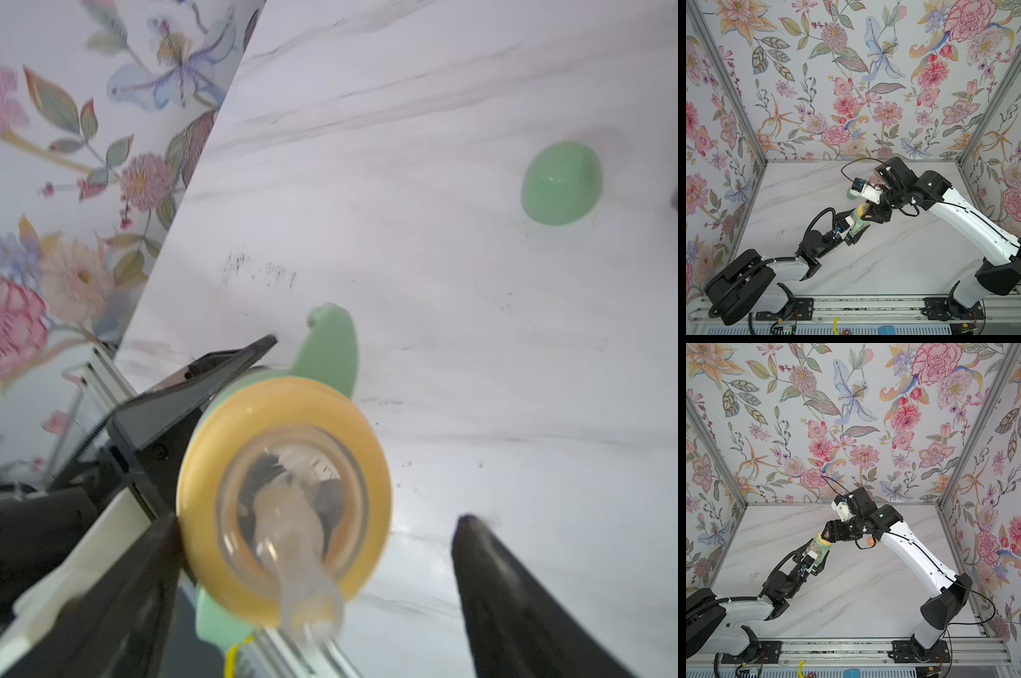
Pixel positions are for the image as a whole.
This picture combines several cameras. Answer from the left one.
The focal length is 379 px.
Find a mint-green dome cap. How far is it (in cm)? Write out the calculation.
Position in the image: (561, 182)
Edges: (561, 141), (561, 225)
Size in pixels = 225 - 141 = 84 px
True size: about 6.5 cm
Depth = focal length * true size / size in pixels = 379 * 6.5 / 84 = 29.3 cm
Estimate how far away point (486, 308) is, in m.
0.355
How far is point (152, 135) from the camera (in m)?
0.608
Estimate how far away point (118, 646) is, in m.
0.069
